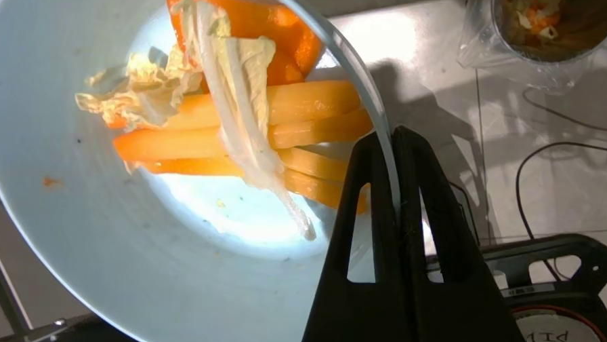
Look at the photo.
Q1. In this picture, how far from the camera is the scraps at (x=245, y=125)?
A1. Approx. 12.3 centimetres.

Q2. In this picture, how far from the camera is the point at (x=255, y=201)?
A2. Approx. 16.3 centimetres.

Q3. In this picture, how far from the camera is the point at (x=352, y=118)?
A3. Approx. 12.0 centimetres.

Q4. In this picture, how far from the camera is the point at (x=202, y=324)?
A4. Approx. 14.9 centimetres.

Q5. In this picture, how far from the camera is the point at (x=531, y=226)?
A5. Approx. 103.0 centimetres.

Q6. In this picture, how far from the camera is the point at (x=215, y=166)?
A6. Approx. 14.2 centimetres.

